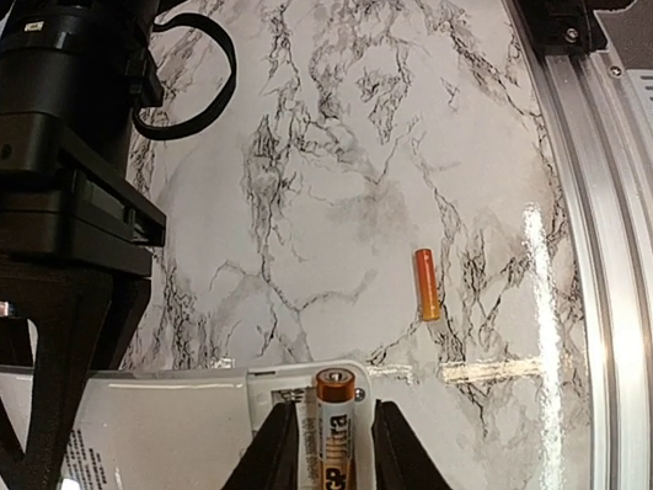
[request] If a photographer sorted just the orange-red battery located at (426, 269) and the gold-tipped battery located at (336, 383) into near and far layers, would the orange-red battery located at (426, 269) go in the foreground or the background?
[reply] The background.
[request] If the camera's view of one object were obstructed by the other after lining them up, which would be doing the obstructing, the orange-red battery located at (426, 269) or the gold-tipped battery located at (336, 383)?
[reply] The gold-tipped battery.
